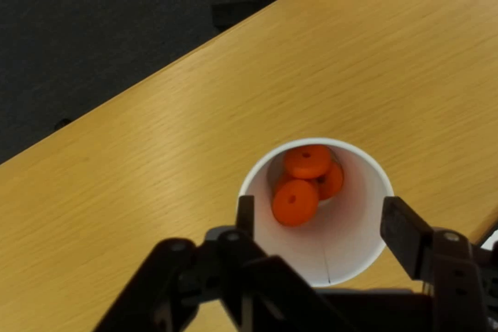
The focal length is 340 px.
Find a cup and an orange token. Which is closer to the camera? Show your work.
Cup: pixel (331, 247), depth ≈ 22.7 cm
Orange token: pixel (308, 158), depth ≈ 26.6 cm
Depths: 22.7 < 26.6
Closer to the camera: cup
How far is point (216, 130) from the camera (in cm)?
29.7
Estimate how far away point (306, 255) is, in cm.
22.2
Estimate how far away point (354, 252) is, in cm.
20.6
